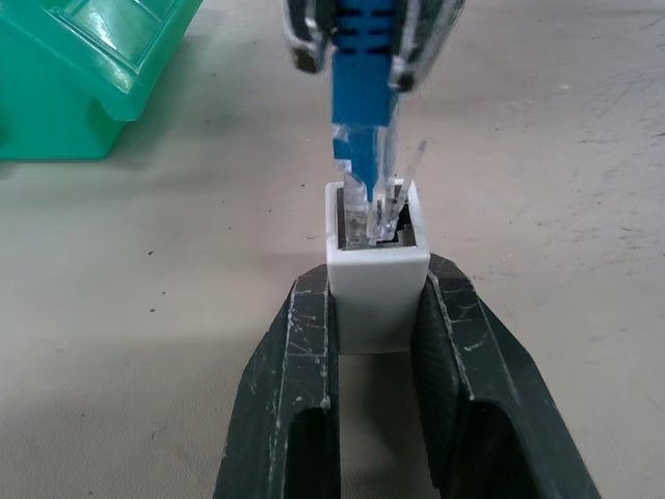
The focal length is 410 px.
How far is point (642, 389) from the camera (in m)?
0.082
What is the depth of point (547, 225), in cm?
11.0
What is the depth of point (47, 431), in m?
0.083
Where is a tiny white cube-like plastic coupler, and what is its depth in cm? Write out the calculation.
Pixel: (377, 283)
Edges: (327, 268), (427, 265)
Size in the image = √((427 - 327)² + (268 - 265)²) = 100 px
True size ≈ 1.8 cm
Distance = focal length × true size / size in the image = 410 × 1.8 / 100 = 7.4 cm
